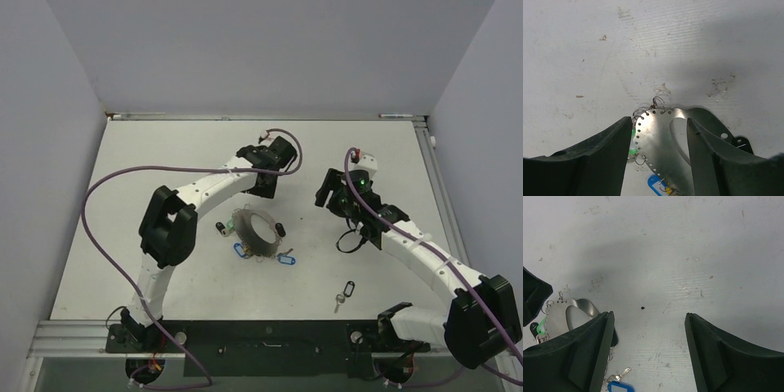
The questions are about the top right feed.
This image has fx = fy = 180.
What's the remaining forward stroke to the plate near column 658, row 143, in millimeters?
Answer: 29 mm
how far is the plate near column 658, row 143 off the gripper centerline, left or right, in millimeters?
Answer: left by 4 mm
